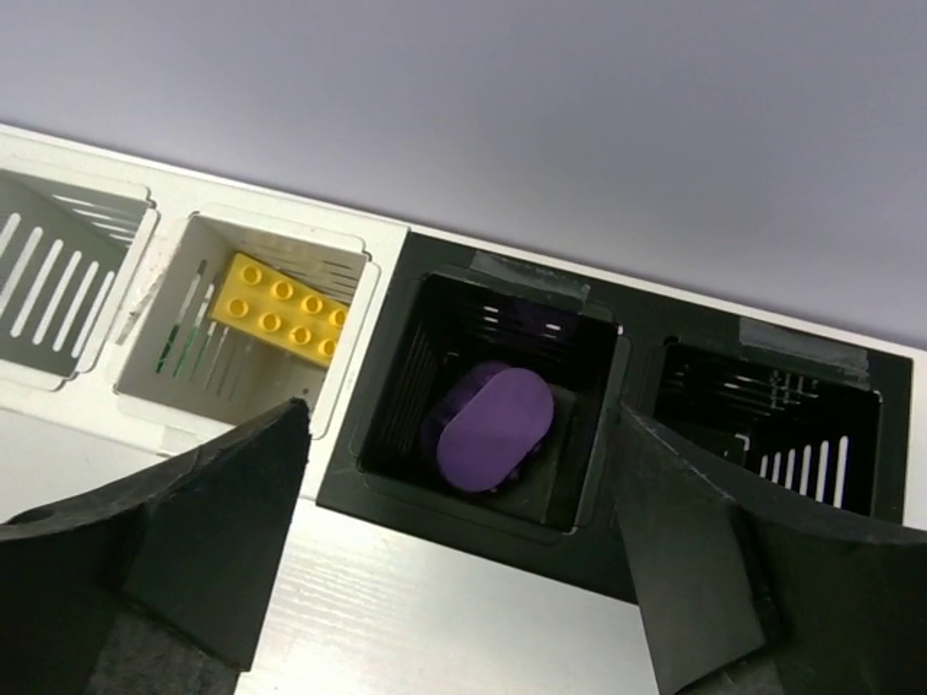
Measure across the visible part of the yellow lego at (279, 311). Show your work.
Actual size ≈ 3.2 cm
Edges: (266, 342), (294, 279)
Size in the image = √((294 − 266)² + (342 − 279)²) = 69 px
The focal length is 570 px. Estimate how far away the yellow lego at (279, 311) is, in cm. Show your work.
Depth = focal length × actual size ÷ size in the image = 570 × 3.2 ÷ 69 = 26.4 cm
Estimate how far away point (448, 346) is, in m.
0.29
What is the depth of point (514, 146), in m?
0.27
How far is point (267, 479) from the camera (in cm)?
12.3
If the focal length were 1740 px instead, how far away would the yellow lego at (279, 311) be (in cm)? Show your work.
Depth = focal length × actual size ÷ size in the image = 1740 × 3.2 ÷ 69 = 80.7 cm
